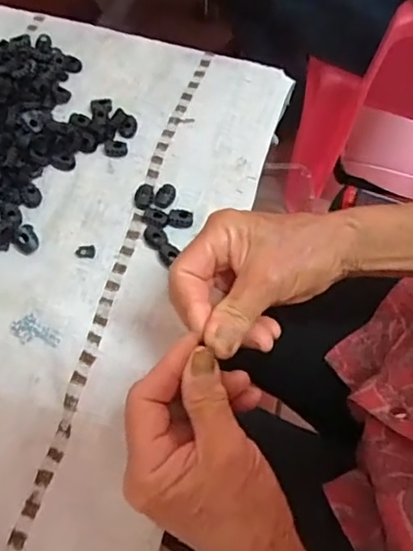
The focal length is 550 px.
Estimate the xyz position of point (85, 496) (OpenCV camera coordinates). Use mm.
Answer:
(-79, 140, 383)

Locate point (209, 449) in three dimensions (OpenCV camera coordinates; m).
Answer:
(0.001, 0.087, 0.298)

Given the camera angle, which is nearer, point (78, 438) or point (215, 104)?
point (78, 438)

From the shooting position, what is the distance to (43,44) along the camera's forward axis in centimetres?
55.9

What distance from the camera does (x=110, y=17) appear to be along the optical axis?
0.840 m

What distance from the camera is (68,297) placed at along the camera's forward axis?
0.447m

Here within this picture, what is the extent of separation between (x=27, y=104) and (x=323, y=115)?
1.654ft

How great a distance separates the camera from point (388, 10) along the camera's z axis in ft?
2.471

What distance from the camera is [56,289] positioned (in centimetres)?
44.9

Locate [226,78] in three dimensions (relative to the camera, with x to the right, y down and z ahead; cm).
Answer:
(2.1, -21.2, 56.7)

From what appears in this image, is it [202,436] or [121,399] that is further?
[121,399]

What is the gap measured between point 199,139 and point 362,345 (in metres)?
0.245

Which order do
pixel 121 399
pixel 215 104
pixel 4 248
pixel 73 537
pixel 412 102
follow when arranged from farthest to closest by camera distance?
pixel 412 102
pixel 215 104
pixel 4 248
pixel 121 399
pixel 73 537

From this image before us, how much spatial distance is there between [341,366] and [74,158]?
0.306 m

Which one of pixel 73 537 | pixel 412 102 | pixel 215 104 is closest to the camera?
pixel 73 537

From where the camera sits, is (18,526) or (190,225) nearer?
(18,526)

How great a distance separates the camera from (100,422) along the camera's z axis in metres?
0.405

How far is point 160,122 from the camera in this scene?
1.770ft

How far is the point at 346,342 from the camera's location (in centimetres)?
49.3

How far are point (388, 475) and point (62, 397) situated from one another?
0.229 metres

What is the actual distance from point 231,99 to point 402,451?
0.366 m

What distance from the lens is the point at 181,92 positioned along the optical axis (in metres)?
0.559

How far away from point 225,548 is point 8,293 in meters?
0.257
